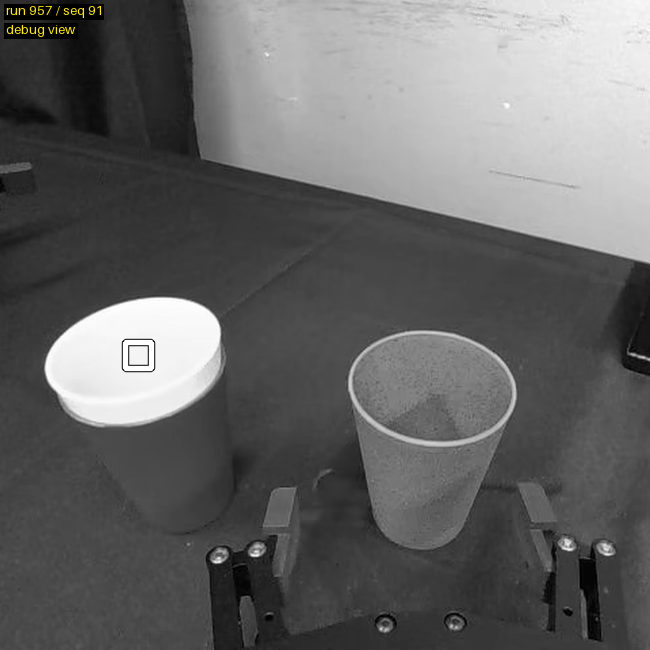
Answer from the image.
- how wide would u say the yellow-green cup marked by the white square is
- 5.8 cm
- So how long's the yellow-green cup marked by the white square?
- 9.9 cm
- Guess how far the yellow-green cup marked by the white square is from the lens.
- 23.4 cm
